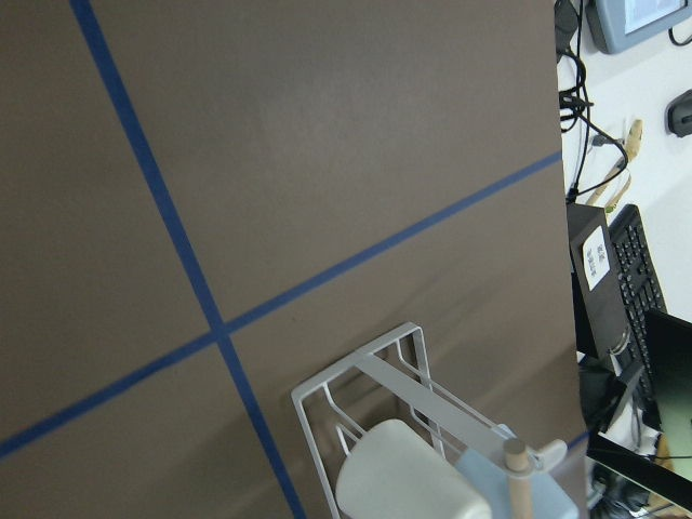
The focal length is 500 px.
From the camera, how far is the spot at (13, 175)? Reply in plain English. 10.7 inches.
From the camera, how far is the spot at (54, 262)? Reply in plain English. 11.5 inches.
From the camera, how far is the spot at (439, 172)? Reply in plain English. 17.4 inches.
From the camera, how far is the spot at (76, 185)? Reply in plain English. 11.4 inches.
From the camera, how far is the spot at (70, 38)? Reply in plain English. 10.7 inches.
